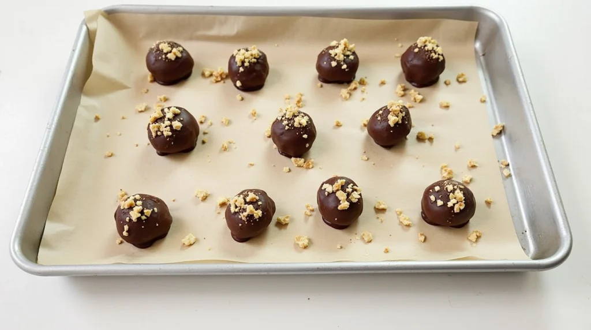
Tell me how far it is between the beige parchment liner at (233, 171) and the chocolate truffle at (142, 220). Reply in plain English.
That's roughly 7.3 centimetres.

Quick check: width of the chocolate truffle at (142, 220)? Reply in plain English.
Roughly 3.5 centimetres.

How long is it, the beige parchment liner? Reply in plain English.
Around 28.7 centimetres, longest side.

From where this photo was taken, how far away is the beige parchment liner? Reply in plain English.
It's about 41.6 centimetres away.

